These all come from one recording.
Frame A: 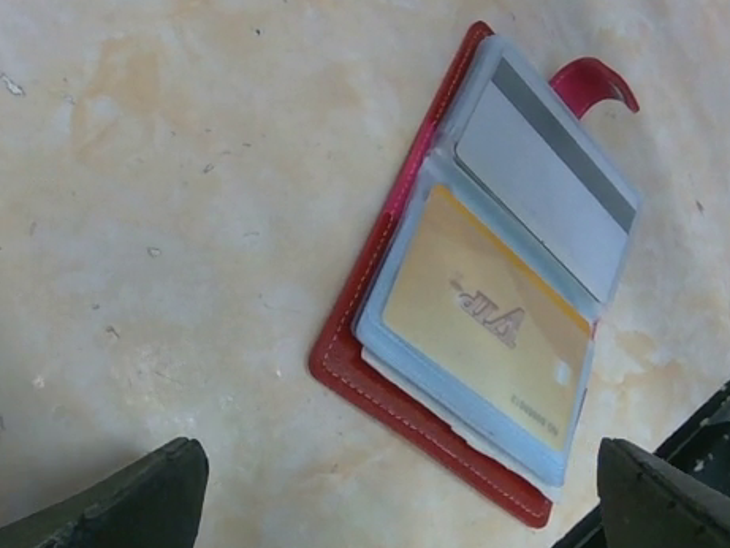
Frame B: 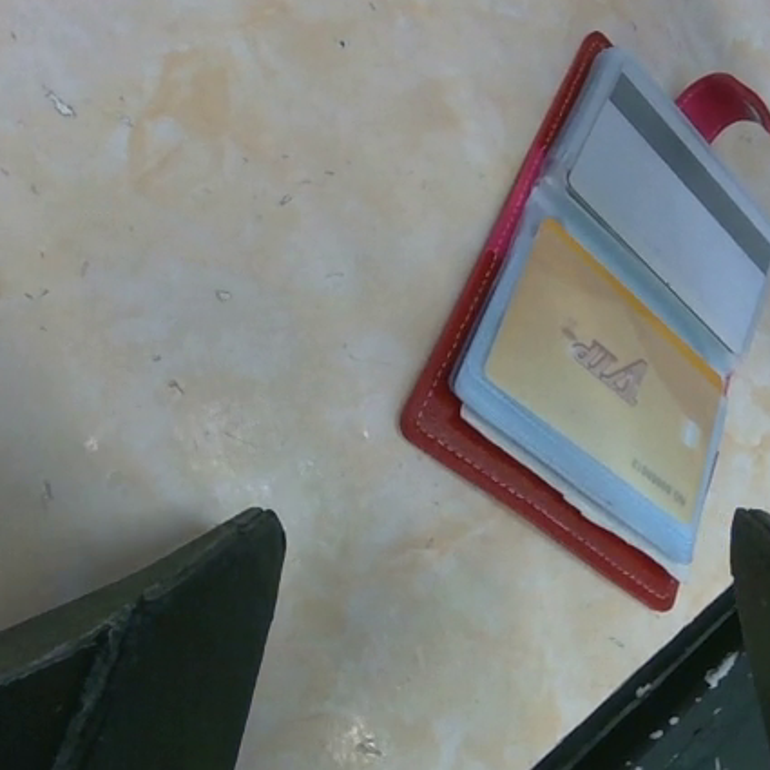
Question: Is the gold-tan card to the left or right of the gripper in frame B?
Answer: right

